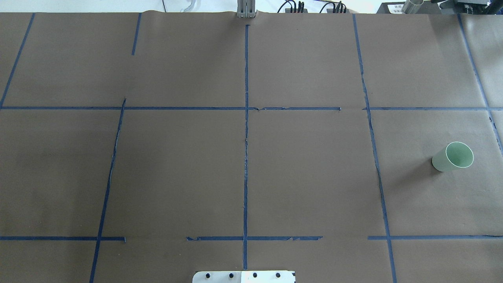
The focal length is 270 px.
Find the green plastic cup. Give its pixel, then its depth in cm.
(456, 154), 80.3 cm
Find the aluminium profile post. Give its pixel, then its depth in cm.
(245, 9), 99.2 cm
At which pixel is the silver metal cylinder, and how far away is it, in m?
(410, 7), 1.076 m
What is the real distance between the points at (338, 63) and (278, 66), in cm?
21.6
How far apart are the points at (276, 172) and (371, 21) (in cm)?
69.7
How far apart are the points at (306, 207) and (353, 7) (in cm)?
90.2
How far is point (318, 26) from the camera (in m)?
1.02
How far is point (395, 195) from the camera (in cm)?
80.1
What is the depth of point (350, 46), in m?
0.98
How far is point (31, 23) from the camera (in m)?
1.02
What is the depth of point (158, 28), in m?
1.01
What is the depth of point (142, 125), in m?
0.87
